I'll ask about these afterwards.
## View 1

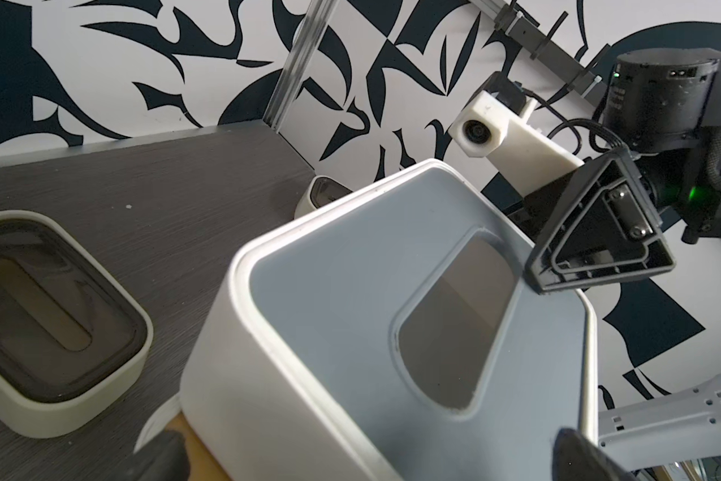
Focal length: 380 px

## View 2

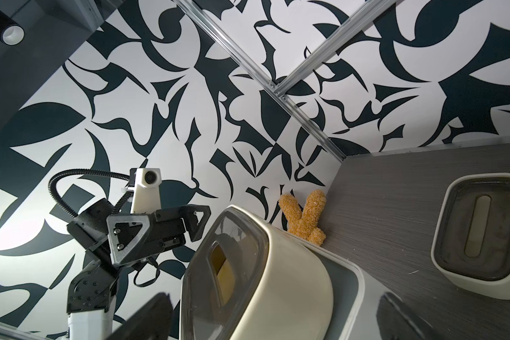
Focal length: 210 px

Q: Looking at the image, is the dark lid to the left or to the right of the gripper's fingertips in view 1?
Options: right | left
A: left
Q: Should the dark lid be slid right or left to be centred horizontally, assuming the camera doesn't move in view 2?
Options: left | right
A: left
